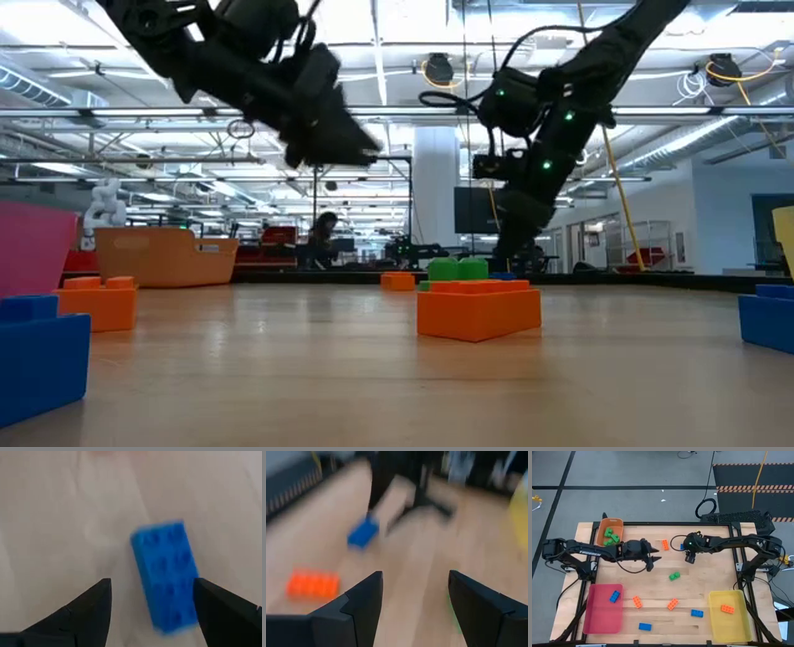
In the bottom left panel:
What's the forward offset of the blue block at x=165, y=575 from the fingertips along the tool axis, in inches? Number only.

0.8

